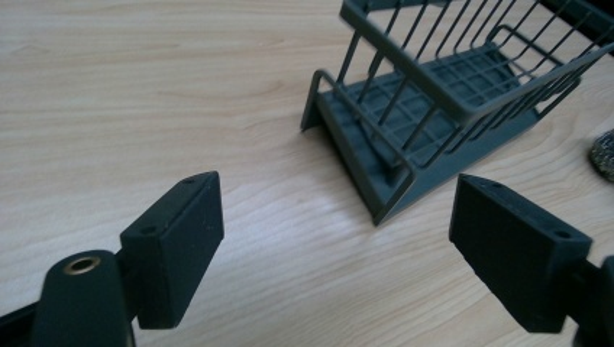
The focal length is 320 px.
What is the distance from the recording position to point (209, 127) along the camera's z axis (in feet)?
0.74

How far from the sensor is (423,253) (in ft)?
0.69

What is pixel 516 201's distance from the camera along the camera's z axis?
79 mm

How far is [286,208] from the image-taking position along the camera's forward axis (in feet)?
0.67

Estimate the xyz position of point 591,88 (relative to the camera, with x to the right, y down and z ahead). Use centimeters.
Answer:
(37.2, -11.1, 40.9)

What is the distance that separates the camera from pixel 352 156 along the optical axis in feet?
0.68

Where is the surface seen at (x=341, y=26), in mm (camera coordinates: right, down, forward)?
(38, -166, 352)

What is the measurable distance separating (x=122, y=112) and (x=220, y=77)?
8.0 centimetres

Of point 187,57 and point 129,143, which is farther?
point 187,57

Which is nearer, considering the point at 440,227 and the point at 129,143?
the point at 129,143

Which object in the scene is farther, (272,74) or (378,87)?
(272,74)

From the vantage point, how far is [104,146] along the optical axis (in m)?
0.20

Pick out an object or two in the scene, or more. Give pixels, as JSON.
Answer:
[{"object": "wire basket", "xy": [449, 101]}]

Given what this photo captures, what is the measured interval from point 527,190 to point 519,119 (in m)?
0.07

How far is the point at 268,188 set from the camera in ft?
0.69

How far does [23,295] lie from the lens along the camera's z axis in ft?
0.48

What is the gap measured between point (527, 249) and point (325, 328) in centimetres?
12.7

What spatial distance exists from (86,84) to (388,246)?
24.0 cm
